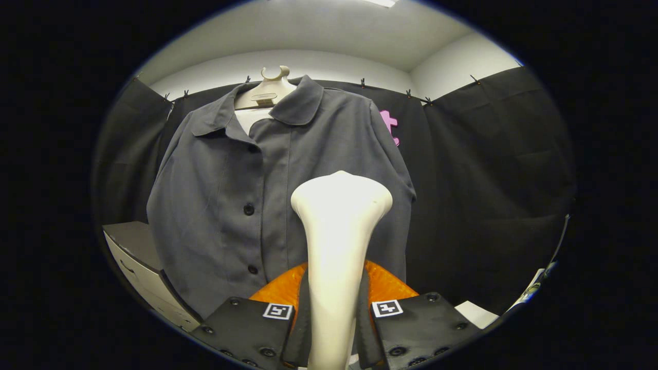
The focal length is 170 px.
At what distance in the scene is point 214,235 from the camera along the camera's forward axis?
0.630ft

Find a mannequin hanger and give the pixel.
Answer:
[267, 90]

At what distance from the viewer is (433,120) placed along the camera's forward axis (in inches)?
39.73

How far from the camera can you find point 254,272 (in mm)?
190

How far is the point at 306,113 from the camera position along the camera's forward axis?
23.3cm

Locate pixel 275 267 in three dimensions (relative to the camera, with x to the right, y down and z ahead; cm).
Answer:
(-7.8, 11.7, 19.6)

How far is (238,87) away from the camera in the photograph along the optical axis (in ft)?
0.757

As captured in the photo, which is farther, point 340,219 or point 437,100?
point 437,100

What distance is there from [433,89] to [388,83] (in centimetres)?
57.2

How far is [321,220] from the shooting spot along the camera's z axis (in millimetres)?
128

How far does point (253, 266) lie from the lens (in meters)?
0.191

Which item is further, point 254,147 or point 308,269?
point 254,147

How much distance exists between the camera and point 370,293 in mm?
83

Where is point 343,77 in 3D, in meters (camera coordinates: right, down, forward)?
(0.114, -1.441, 1.450)

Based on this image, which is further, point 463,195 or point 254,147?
point 463,195

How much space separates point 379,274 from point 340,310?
1.70 inches

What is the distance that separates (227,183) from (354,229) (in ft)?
0.614

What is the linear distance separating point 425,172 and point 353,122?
910mm
